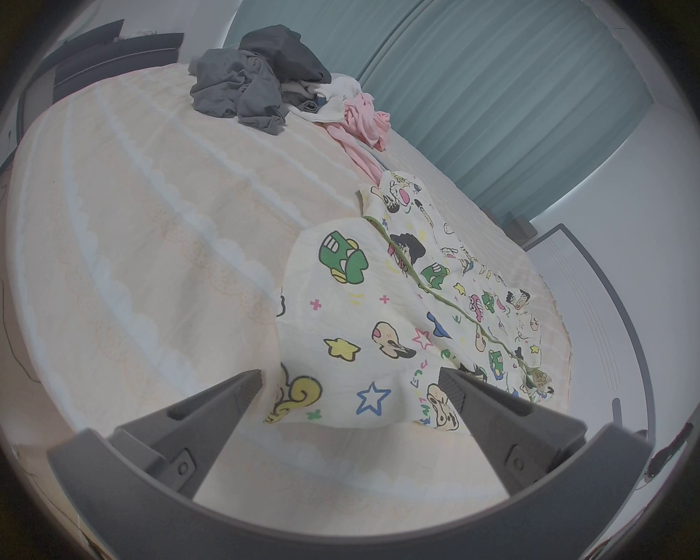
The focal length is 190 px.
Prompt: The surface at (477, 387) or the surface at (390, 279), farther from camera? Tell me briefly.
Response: The surface at (390, 279) is the more distant one.

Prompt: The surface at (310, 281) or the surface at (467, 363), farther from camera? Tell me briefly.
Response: The surface at (467, 363) is the more distant one.

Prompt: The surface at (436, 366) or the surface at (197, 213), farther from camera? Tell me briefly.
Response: The surface at (436, 366) is the more distant one.

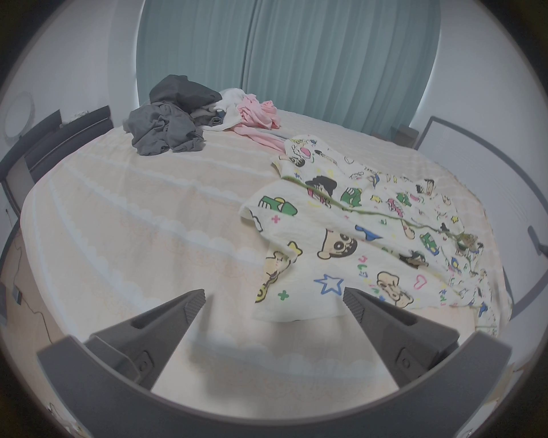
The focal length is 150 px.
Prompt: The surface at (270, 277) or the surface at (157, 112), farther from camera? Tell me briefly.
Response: The surface at (157, 112) is the more distant one.

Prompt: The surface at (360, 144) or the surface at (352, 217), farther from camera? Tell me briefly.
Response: The surface at (360, 144) is the more distant one.

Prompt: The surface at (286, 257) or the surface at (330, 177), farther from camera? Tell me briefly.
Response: The surface at (330, 177) is the more distant one.

